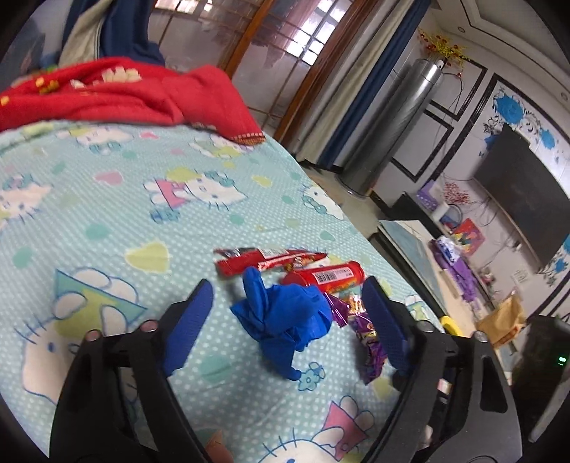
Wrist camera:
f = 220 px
How far does the camera sit from the spot at [330, 163] in m? Reply in plain English.

Close to 2.14 metres.

how far is the spot at [218, 166] from the spot at [330, 163] in real life
[m] Reply in plain English.

About 2.01 metres.

How far away does the spot at [385, 192] sit from the point where this was shot in m? Reply in plain English.

Its depth is about 2.37 metres.

Relative to the camera, is the spot at [320, 95] nearer than the spot at [393, 168]? True or false?

True

Which is the more faraway one, the spot at [194, 263] or the spot at [437, 160]? Reply in plain English.

The spot at [437, 160].

Quick one: depth of the spot at [218, 166] in m? Reply in plain English.

I'd say 0.30 metres.

What is the distance between the spot at [320, 95] and the spot at [393, 168], measured point to point in m? Reply in plain English.

I get 1.19 metres.

